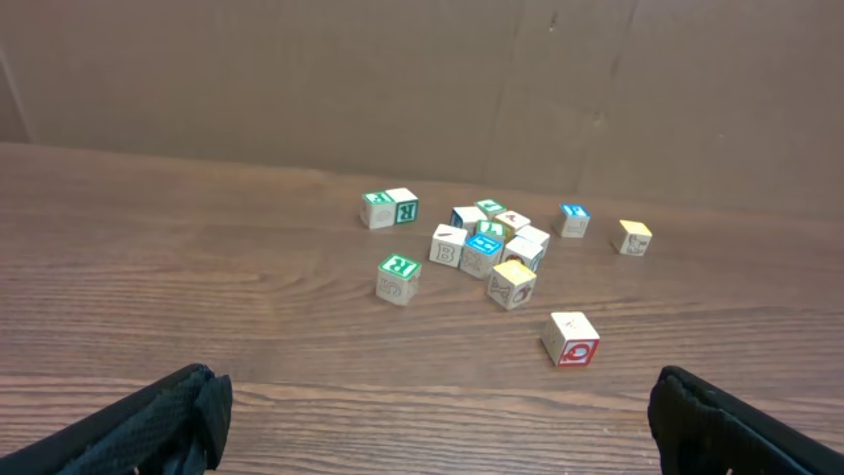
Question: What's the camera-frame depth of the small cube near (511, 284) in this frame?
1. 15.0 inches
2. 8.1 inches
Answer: 1. 15.0 inches

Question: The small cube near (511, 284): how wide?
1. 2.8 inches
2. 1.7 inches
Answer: 2. 1.7 inches

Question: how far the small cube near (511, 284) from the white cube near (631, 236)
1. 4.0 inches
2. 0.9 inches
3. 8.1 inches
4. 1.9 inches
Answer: 3. 8.1 inches

